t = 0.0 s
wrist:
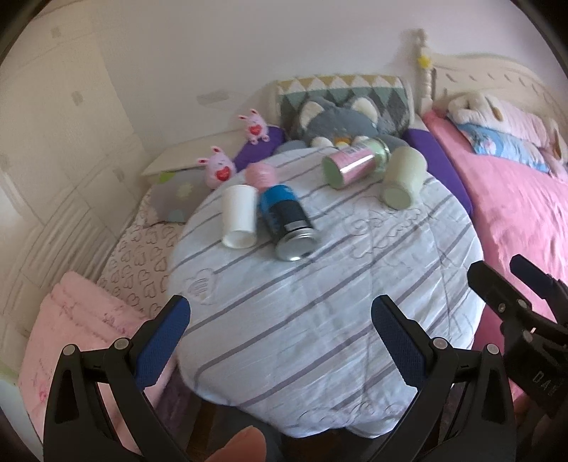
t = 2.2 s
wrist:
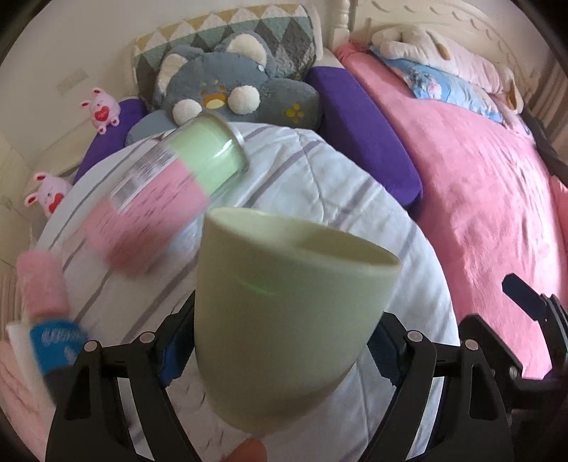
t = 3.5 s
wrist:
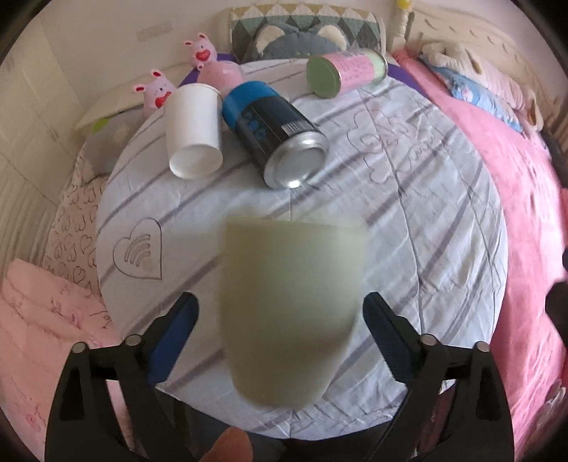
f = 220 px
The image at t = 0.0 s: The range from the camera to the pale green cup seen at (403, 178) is 30.0 cm.
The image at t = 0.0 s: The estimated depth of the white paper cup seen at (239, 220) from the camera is 32.2 cm.
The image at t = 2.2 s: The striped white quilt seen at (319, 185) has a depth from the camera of 18.2 cm.
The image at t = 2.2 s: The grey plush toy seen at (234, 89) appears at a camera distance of 51.8 cm.
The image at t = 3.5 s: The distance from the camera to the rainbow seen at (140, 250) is 17.3 cm.
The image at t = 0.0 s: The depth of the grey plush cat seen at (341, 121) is 82.1 cm.
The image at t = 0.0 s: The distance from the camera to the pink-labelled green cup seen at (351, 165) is 35.7 cm.
